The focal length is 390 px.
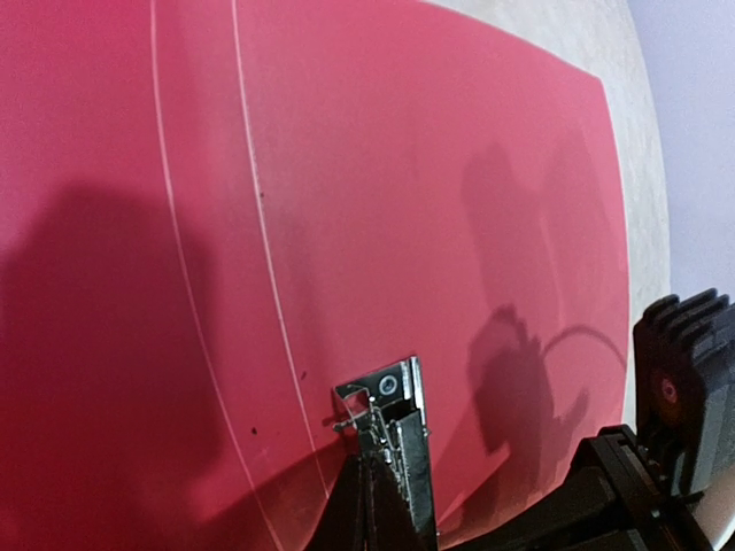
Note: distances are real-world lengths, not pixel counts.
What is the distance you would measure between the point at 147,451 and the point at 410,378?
2.89 inches

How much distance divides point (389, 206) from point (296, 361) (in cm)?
4.8

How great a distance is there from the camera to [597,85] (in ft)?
0.741

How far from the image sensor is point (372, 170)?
10.2cm

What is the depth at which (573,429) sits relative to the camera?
201mm

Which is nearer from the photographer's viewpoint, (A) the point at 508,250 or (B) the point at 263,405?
(B) the point at 263,405

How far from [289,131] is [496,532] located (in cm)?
13.8

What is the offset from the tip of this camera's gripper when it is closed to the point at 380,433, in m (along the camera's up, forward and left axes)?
(0.007, 0.010, -0.004)

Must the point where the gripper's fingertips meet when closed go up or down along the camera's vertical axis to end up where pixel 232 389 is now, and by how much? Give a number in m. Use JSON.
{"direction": "up", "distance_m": 0.026}

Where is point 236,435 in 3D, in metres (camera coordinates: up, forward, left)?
(-0.038, 0.080, 0.029)

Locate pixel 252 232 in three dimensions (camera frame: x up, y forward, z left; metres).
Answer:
(0.008, 0.082, 0.024)

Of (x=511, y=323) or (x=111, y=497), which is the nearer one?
(x=111, y=497)

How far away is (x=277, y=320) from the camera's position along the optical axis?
3.41 inches

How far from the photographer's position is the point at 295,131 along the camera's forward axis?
0.087 metres

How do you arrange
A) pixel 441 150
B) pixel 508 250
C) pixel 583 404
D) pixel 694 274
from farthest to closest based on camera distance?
pixel 694 274, pixel 583 404, pixel 508 250, pixel 441 150

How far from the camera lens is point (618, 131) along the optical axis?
0.253m

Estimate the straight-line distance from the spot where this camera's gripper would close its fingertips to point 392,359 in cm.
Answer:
3.2

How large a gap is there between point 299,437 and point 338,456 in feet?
0.048

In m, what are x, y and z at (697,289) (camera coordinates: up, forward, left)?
(-0.027, 0.395, -0.449)

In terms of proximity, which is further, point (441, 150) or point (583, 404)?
point (583, 404)

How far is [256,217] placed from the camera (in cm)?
8.3

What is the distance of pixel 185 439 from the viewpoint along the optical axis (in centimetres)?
7.2

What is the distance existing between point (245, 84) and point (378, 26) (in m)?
0.050

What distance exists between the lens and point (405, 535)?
59mm

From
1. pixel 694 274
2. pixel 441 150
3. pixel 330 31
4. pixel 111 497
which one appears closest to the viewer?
pixel 111 497

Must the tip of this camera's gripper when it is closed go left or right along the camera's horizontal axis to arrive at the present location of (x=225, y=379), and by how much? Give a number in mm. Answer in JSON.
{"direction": "left", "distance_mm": 30}

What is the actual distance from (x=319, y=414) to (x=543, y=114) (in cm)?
16.5
